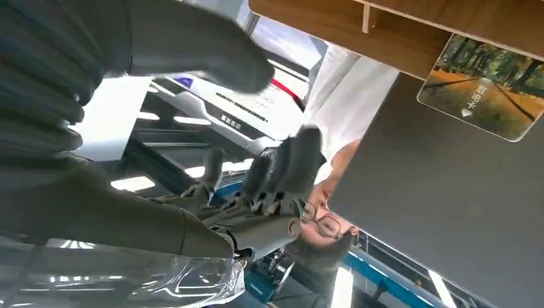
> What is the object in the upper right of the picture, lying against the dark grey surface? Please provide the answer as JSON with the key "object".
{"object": "card with a picture of trees and autumn colours"}
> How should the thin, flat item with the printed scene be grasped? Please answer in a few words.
Gently by its edges, without bending.
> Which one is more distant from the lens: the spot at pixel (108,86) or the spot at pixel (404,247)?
The spot at pixel (108,86).
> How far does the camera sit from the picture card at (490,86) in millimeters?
Around 130 millimeters.
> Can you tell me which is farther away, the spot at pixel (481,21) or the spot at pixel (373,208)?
The spot at pixel (373,208).
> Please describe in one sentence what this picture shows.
The picture shows a tilted indoor view with a dark robotic hand on the left, a person wearing glasses in the background, and wooden and dark grey surfaces on the right.
